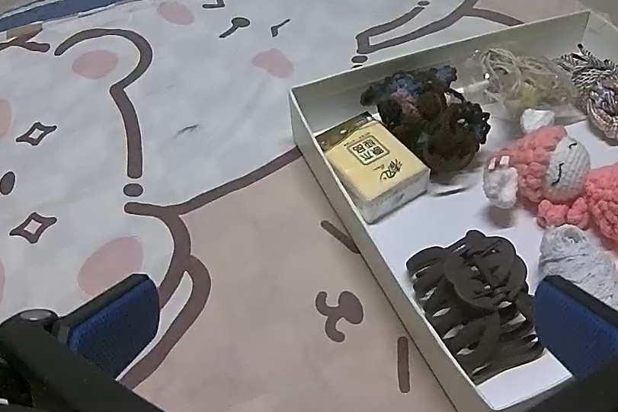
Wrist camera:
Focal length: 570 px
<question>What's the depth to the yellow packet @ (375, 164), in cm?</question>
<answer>39.3 cm</answer>
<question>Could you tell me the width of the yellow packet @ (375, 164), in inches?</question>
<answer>2.1 in</answer>
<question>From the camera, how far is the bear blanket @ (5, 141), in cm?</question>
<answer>42.3 cm</answer>
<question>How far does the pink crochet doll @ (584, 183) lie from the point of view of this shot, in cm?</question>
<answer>37.1 cm</answer>
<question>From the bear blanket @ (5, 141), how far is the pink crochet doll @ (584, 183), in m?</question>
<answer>0.458 m</answer>
